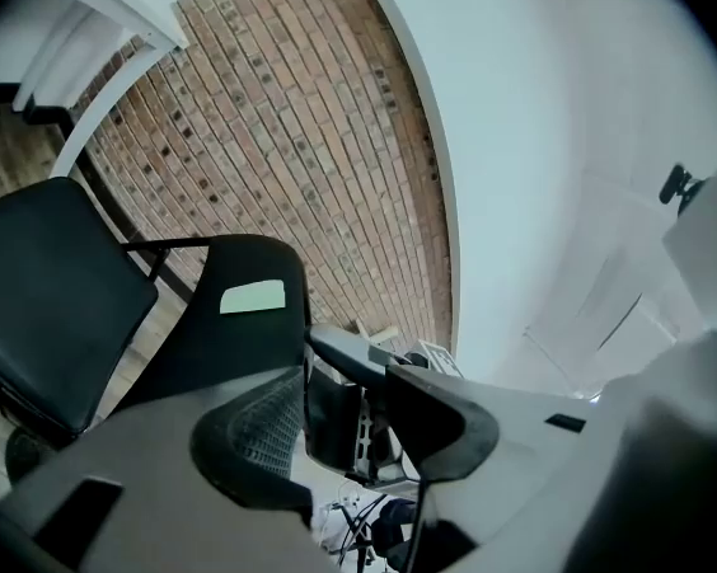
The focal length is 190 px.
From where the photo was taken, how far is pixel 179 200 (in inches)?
20.96

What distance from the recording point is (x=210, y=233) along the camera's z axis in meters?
0.652

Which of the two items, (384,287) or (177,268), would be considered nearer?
(177,268)

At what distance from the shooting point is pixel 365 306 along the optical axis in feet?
3.861

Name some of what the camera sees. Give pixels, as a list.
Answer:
- white label (252, 296)
- backrest (237, 334)

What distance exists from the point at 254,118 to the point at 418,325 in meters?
1.598

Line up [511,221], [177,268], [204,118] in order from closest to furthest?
[204,118], [177,268], [511,221]

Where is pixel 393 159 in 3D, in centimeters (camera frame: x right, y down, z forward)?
(15.7, -54.1, 72.0)

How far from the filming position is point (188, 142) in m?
0.432

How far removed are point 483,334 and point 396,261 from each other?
1.391 m

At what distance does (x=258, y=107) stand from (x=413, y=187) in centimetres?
72.4

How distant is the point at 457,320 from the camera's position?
143.8 centimetres

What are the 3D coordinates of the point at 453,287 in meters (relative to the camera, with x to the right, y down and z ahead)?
(0.651, 0.013, 1.259)

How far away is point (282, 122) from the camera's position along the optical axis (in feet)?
1.697

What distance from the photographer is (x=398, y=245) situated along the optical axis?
99.1cm

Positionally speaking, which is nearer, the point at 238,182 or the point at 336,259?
the point at 238,182

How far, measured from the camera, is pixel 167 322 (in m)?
0.618

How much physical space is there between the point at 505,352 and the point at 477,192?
285.9 cm
